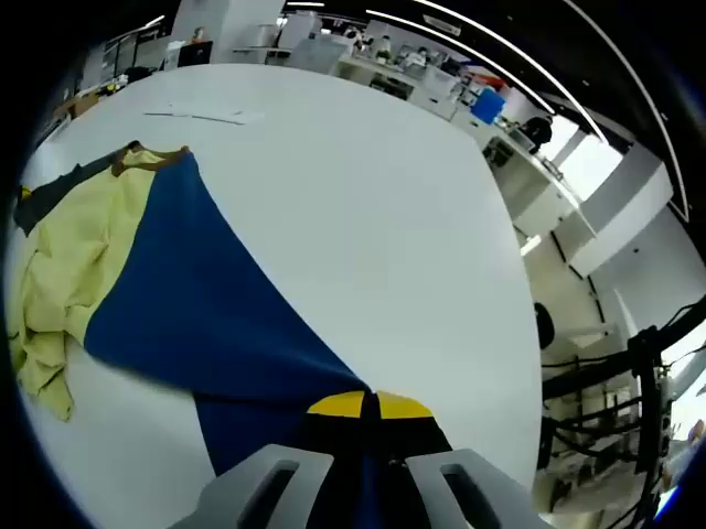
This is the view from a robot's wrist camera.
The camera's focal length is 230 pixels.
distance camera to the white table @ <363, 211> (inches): 8.1
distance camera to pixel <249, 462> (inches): 1.9
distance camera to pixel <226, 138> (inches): 8.1
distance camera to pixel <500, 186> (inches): 99.6
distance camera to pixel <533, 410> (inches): 6.1
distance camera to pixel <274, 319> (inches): 4.9
